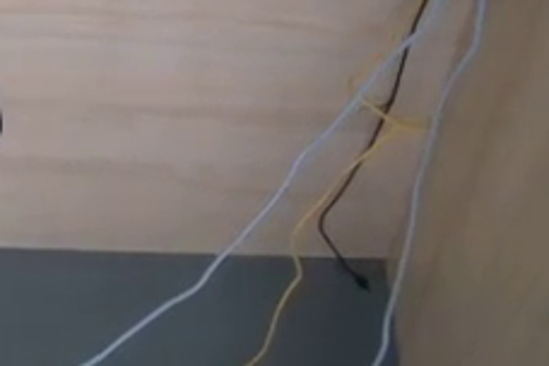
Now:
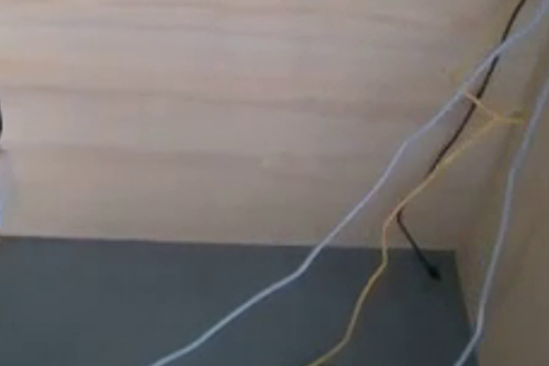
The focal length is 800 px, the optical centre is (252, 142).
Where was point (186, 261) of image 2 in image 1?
[106, 270]
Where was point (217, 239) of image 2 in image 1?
[140, 248]
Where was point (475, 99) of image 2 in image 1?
[375, 106]
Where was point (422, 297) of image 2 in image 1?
[346, 307]
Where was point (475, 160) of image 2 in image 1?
[392, 168]
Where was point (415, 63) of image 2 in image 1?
[320, 70]
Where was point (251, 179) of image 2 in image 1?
[167, 188]
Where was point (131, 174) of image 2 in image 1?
[43, 183]
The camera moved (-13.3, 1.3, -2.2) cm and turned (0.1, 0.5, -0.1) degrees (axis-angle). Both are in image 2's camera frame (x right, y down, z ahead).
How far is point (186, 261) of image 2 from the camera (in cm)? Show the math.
In image 1: (106, 270)
Lens distortion: small
Corrected for the turn = (106, 270) rotated by (-0.1, -0.5, 0.1) degrees = (99, 271)
Shift in x = 99 - 186 = -87 px
Pixels from centre = 99 - 252 = -153 px
Depth = (focal length * move right - pixels from centre * move ahead) / shift = (800 * (-13.3) - (-153) * (-2.2)) / (-87) = (-10640 - 336.6) / (-87) = -10976.6 / (-87) = 126.2 cm
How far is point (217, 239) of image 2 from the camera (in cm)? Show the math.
In image 1: (140, 248)
Lens distortion: small
Corrected for the turn = (140, 248) rotated by (-0.1, -0.5, 0.1) degrees = (133, 249)
Shift in x = 133 - 217 = -84 px
Pixels from centre = 133 - 252 = -119 px
Depth = (focal length * move right - pixels from centre * move ahead) / shift = (800 * (-13.3) - (-119) * (-2.2)) / (-84) = (-10640 - 261.8) / (-84) = -10901.8 / (-84) = 129.8 cm
